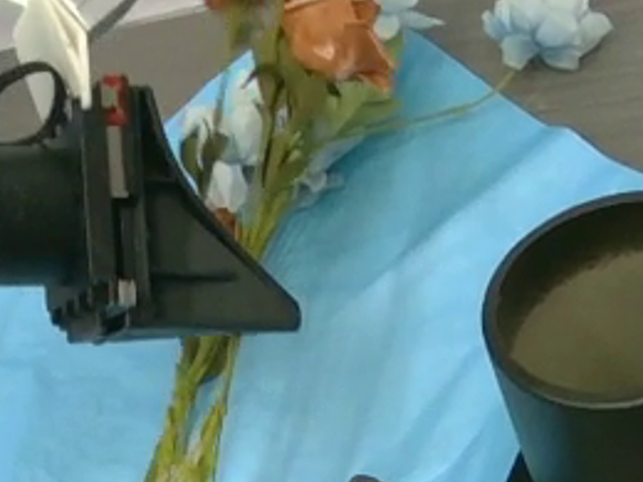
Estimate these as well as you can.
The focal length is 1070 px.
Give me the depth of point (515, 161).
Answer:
Approximately 24.4 inches.
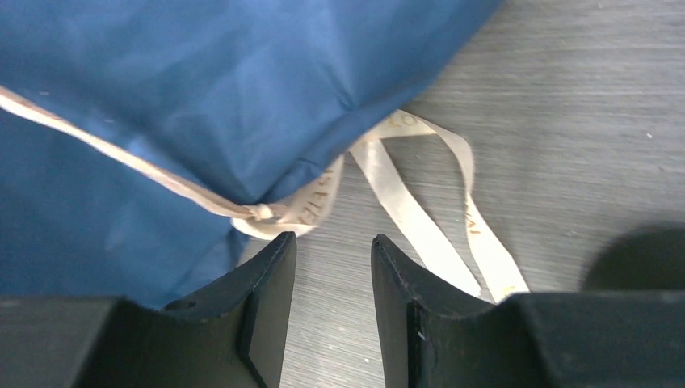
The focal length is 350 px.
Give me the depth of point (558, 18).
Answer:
Approximately 8.4 inches.
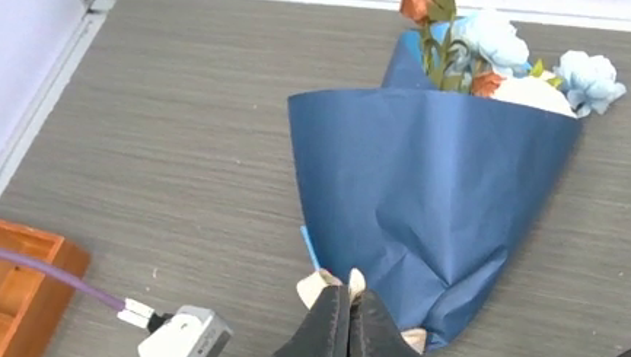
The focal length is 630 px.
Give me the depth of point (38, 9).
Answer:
Approximately 34.8 inches.
